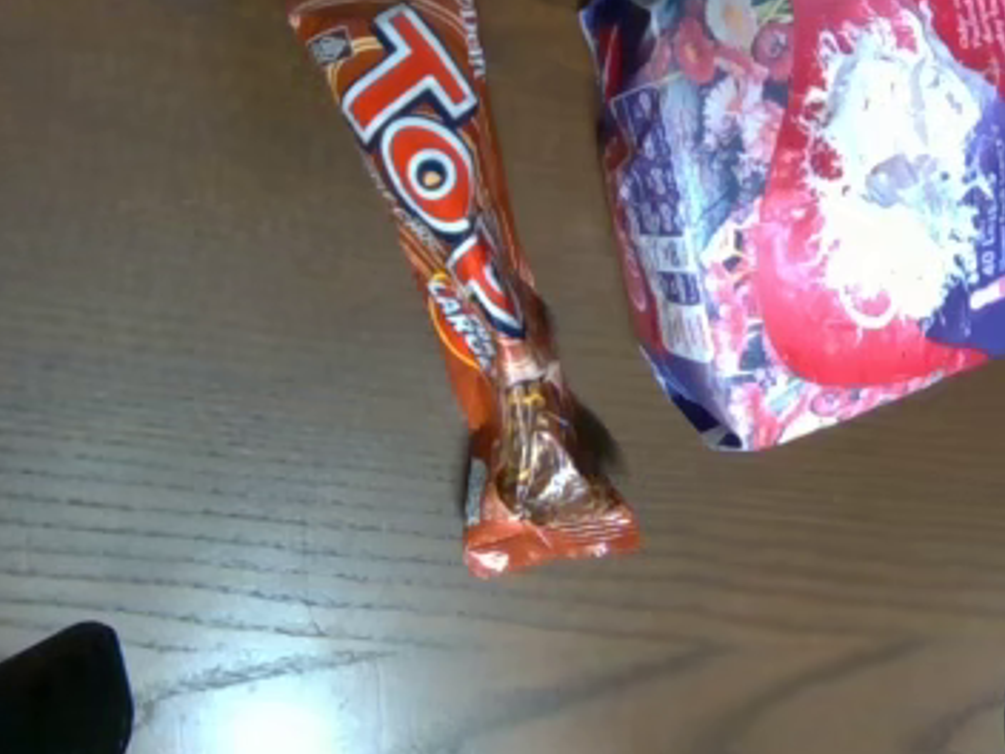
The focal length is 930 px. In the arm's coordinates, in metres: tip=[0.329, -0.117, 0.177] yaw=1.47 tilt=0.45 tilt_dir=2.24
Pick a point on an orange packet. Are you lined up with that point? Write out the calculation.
Orange packet: at (384, 24)
Where the gripper would land: (356, 372)
Offset right in the image ≈ 0.007 m
Offset up in the image ≈ 0.093 m
Image right, in the arm's axes = (cos(yaw), sin(yaw)) = (cos(1.47), sin(1.47)) = (0.101, 0.995)
Image up, in the arm's axes = (-sin(yaw), cos(yaw)) = (-0.995, 0.101)
Move = offset right · image right + offset up · image up = 0.007 · (0.101, 0.995) + 0.093 · (-0.995, 0.101) = (-0.092, 0.016) m
Goal = tip + move = (0.329, -0.117) + (-0.092, 0.016) = (0.237, -0.101) m
Length of the move = √((-0.092)² + 0.016²) = 0.093 m
Lined up (within 0.02 m)? 0.093 ≥ 0.02, so no
